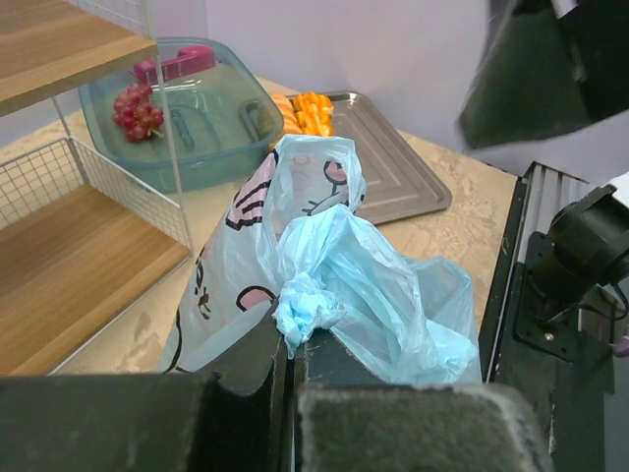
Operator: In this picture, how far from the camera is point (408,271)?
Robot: Around 0.151 m.
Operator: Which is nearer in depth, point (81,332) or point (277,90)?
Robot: Point (81,332).
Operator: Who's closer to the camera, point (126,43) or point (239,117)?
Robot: Point (126,43).
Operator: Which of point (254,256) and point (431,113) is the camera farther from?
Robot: Point (431,113).
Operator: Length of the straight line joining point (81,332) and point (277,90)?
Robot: Around 0.580 m.
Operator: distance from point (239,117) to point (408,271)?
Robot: Around 0.595 m.
